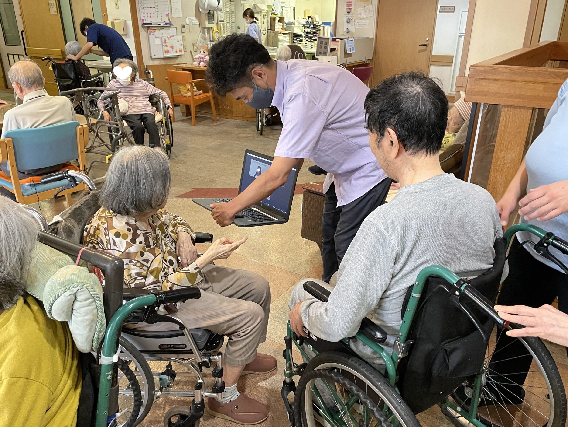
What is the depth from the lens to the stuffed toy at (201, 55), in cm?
737.1
